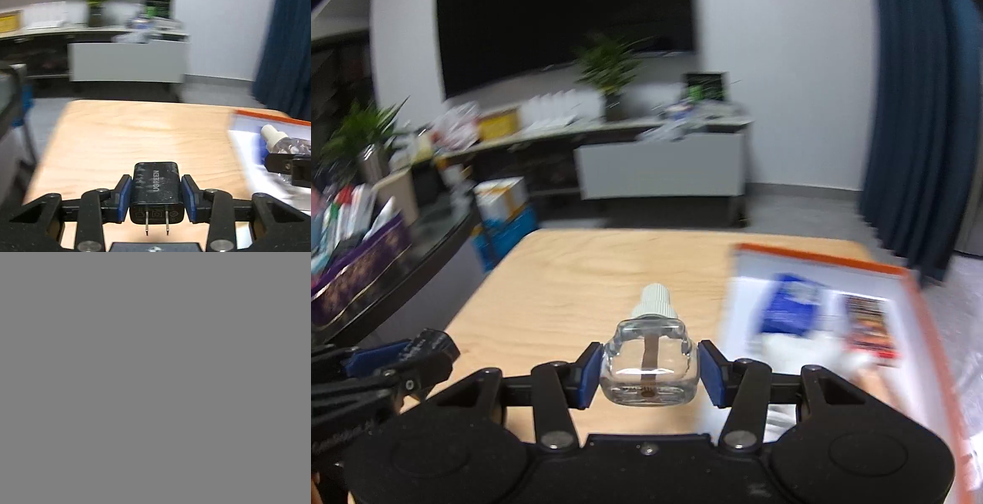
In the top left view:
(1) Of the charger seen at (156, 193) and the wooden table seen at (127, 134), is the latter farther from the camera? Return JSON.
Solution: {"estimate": true}
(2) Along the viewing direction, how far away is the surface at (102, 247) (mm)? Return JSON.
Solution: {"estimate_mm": 60}
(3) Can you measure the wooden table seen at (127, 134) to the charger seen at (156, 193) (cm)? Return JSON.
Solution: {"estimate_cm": 29.3}
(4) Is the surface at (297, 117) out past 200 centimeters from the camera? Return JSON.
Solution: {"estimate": false}
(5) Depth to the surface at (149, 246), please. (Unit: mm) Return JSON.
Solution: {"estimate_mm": 59}
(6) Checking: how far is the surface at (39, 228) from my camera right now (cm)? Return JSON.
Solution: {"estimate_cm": 6.6}
